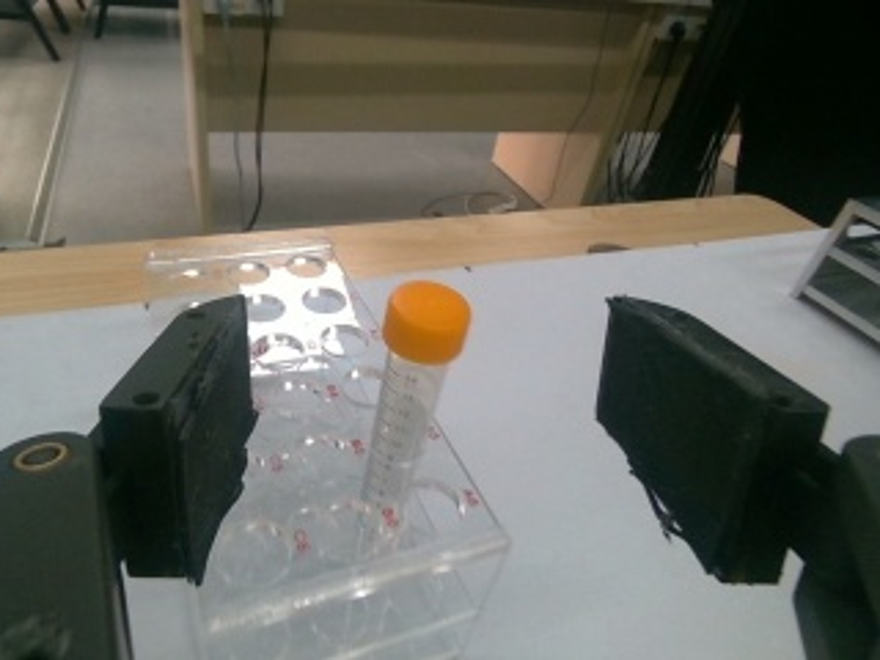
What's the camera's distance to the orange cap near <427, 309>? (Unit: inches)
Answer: about 5.7 in
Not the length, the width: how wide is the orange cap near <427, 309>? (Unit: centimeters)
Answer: about 2.0 cm
